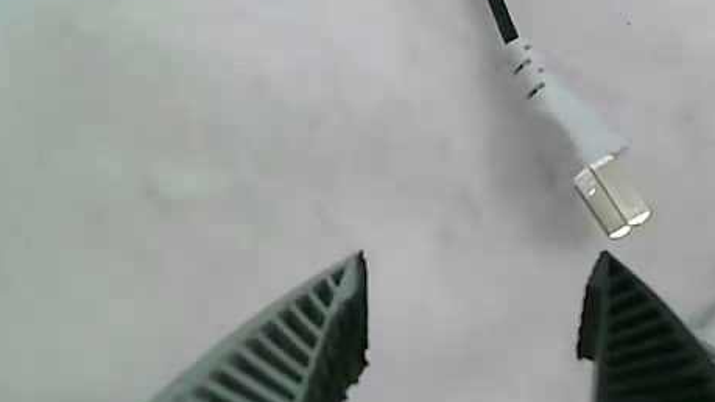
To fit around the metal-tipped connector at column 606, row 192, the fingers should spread 0.011 m.
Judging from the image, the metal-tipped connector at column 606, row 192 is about 0.017 m long.
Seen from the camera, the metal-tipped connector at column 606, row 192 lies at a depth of 0.160 m.
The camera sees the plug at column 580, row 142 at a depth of 0.159 m.
